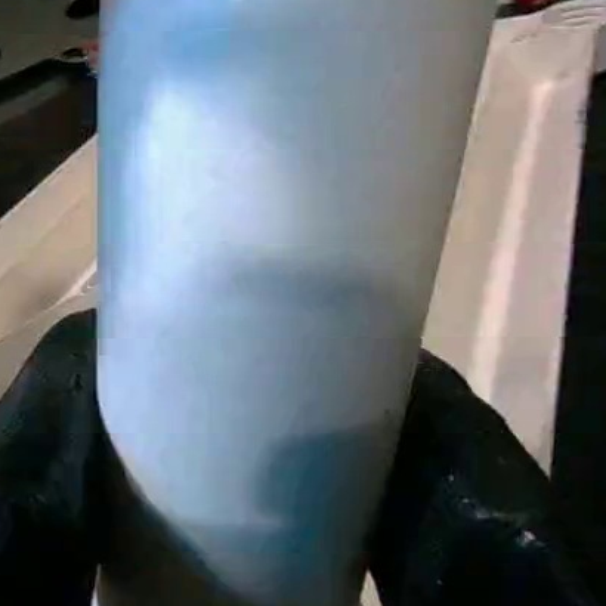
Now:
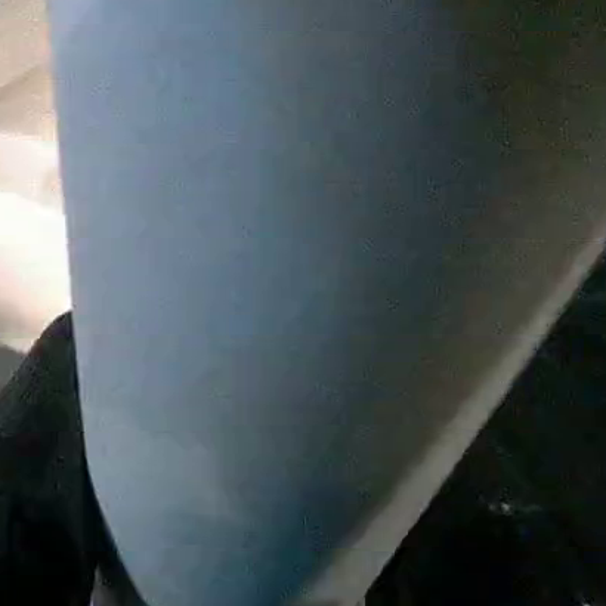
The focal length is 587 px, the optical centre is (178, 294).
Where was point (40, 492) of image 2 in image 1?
on the gripper
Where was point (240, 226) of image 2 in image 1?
out of view
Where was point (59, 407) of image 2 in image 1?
on the gripper
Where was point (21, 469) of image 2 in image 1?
on the gripper
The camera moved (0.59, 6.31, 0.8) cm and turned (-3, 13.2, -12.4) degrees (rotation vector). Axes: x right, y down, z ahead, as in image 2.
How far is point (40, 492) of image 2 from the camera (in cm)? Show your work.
In image 1: it moves with the camera, so can't triangulate
Estimated depth ≈ 6.5 cm
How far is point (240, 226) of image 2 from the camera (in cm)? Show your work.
In image 1: out of view, so can't triangulate
Estimated depth ≈ 4.4 cm
